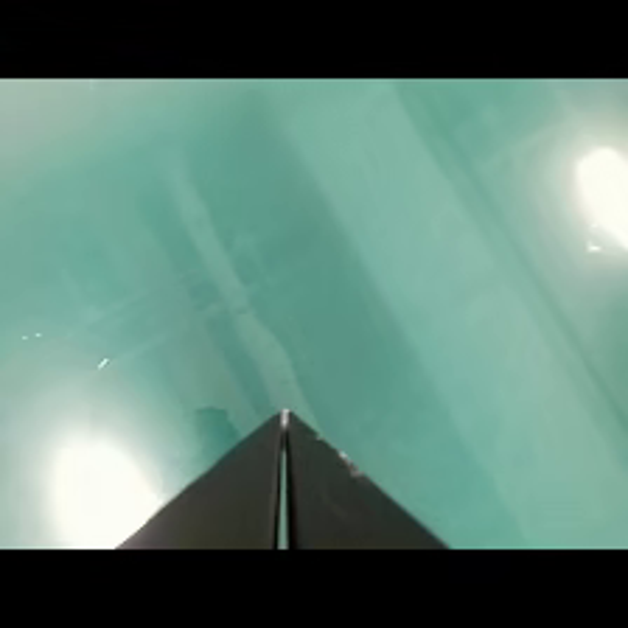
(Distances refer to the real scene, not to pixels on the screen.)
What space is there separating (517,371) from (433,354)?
0.058 meters

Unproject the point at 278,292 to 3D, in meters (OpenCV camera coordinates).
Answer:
(-0.009, -0.021, 0.445)

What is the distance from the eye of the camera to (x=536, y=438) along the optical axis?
444mm

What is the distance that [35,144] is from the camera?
1.478 feet

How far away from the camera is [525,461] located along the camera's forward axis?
44.1 cm

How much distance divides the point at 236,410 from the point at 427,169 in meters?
0.213

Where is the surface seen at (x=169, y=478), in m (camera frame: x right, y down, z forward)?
(-0.076, 0.095, 0.417)

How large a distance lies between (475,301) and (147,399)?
0.227 m

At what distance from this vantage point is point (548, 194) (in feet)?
1.565

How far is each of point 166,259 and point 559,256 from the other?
27.0cm

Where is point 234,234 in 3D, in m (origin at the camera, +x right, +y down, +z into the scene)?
(-0.039, -0.061, 0.452)

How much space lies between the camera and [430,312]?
1.484 ft

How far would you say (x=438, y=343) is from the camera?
449 millimetres

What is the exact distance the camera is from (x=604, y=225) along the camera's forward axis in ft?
1.565

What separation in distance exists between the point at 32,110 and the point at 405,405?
0.318 meters

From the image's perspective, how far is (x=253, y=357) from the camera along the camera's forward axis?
43.6 centimetres

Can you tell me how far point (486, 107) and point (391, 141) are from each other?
7.7 cm

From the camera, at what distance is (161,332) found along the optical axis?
43.3cm
